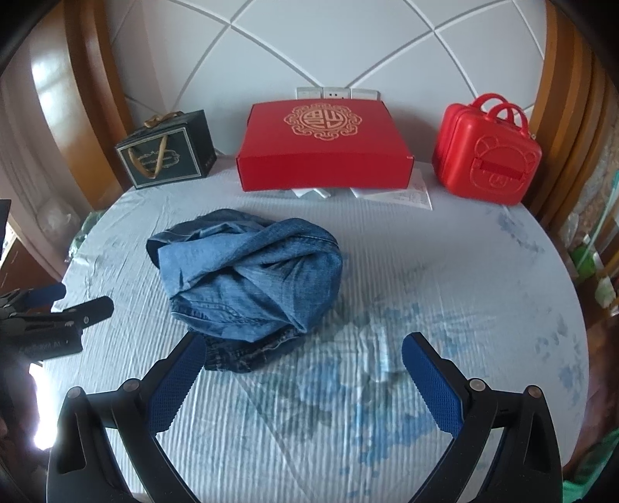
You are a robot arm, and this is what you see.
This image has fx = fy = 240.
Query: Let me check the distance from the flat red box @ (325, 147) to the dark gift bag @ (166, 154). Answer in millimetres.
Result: Approximately 439mm.
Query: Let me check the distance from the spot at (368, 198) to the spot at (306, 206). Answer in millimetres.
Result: Approximately 136mm.
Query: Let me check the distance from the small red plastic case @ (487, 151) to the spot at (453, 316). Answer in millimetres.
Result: Approximately 379mm.
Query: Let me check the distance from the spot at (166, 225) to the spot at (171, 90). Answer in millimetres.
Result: Approximately 498mm.
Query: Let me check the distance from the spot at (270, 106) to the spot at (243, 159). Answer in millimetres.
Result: Approximately 218mm.
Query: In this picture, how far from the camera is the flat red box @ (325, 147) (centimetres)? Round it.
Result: Approximately 42cm.
